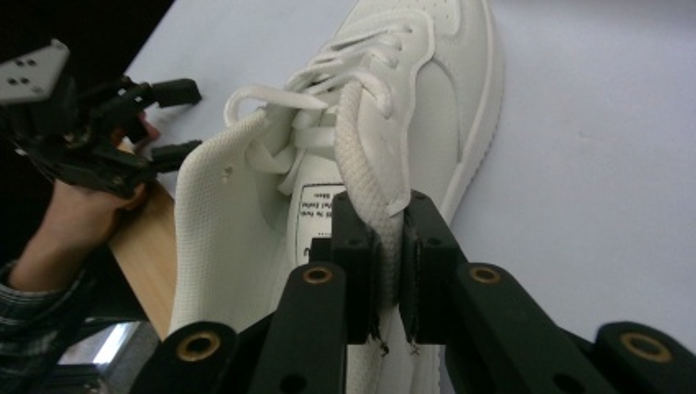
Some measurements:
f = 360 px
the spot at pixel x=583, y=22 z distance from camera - 18.2 cm
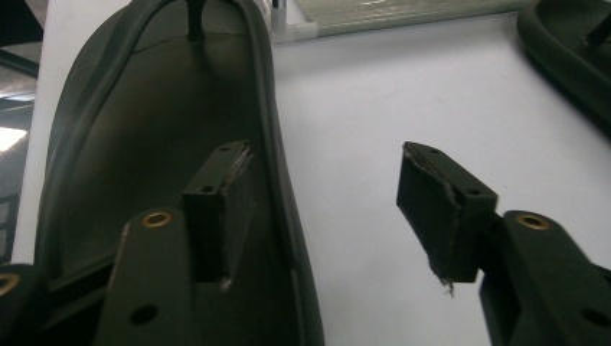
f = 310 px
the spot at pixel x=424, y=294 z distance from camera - 14.0 cm
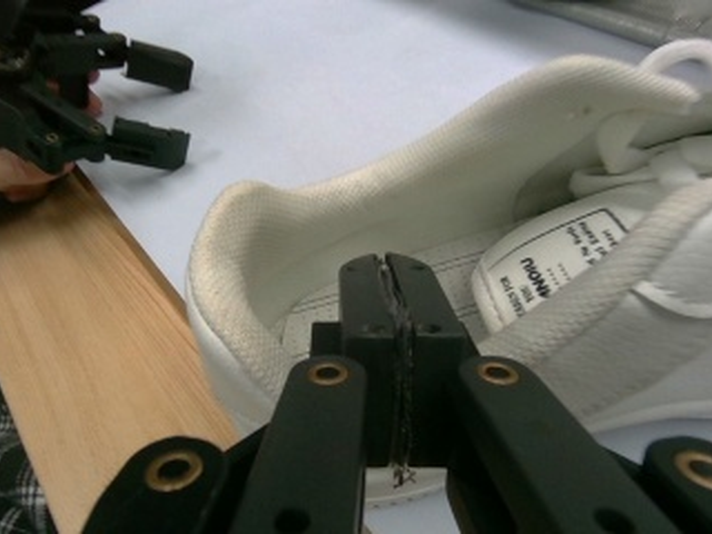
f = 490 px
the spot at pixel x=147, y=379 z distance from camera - 22.3 cm
